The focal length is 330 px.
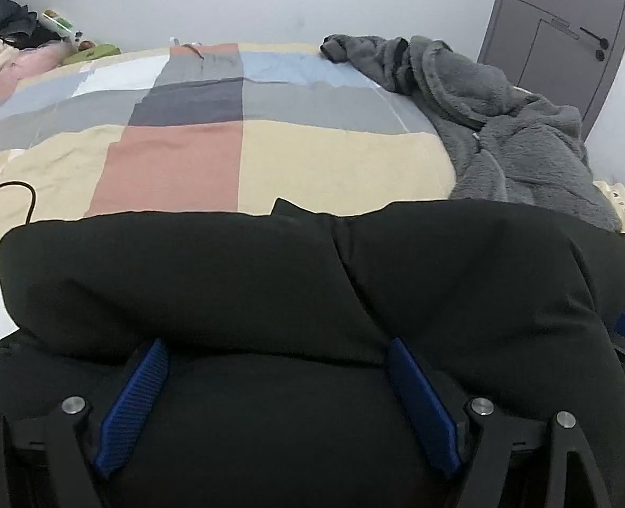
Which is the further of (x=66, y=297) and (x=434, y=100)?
(x=434, y=100)

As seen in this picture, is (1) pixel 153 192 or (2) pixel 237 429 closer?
(2) pixel 237 429

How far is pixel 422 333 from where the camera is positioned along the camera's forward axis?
0.358 ft

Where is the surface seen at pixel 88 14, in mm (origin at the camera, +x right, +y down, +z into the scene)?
(-1066, -1206, 999)

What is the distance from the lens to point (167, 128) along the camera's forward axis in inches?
15.08

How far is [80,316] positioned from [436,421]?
11.7 cm

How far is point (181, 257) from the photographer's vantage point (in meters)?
0.097

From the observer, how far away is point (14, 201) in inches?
10.45

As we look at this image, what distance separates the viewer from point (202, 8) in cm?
117.5

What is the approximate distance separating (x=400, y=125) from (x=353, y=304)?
0.432 metres

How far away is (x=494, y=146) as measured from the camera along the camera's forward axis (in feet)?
1.252

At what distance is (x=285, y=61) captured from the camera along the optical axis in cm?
56.8

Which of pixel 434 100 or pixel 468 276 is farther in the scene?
pixel 434 100

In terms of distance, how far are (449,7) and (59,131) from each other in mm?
1861

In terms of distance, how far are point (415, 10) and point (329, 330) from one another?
1.852 meters

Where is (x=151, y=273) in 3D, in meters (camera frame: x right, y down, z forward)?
(-0.050, 0.006, 0.094)

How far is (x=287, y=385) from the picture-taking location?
0.098 metres

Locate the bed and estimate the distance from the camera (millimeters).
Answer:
[173, 156], 349 millimeters
